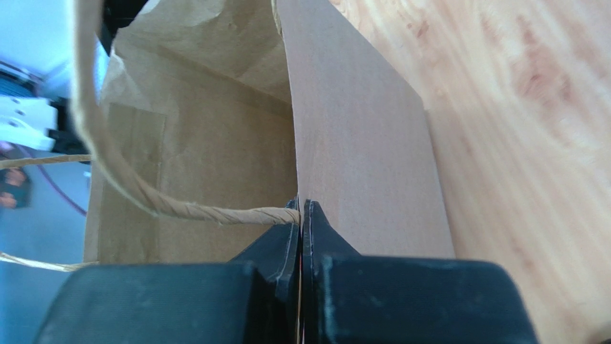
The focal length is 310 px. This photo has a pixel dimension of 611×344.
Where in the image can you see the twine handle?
[180, 208]

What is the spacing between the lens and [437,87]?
42.1 centimetres

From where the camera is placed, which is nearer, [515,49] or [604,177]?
[604,177]

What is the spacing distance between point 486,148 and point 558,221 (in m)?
0.111

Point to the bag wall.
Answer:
(358, 150)

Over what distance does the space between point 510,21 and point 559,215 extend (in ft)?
0.843

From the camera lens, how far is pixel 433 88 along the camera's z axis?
0.423 metres

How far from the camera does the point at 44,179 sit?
661mm

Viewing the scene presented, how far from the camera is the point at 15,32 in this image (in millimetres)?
600

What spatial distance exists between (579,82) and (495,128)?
0.104m

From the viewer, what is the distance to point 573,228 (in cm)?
33.9

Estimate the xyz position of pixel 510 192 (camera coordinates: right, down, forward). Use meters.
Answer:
(0.251, 0.026, 0.367)

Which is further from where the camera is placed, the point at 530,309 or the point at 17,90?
the point at 17,90

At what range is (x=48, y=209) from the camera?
63.7cm

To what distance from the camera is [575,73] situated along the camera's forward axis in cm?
36.8

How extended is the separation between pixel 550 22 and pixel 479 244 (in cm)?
29.7

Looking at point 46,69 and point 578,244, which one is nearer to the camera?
point 578,244

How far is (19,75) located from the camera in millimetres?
660

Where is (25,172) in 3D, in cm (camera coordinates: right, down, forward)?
(-62.2, 0.3, 68.5)
